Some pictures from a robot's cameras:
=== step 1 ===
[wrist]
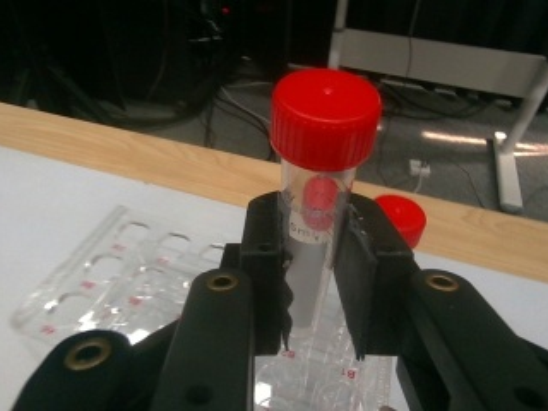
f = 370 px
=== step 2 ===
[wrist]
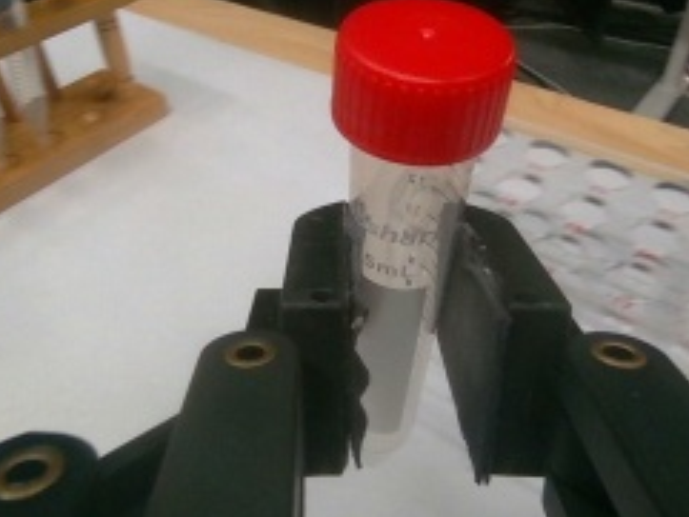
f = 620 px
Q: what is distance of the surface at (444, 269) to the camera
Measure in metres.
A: Approximately 0.08 m.
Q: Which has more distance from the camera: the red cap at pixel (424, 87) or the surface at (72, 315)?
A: The surface at (72, 315).
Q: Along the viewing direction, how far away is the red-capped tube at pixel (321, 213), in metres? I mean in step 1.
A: Approximately 0.07 m.
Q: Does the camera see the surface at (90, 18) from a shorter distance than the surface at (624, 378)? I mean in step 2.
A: No.
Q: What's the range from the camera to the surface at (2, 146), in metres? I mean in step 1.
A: Approximately 0.41 m.
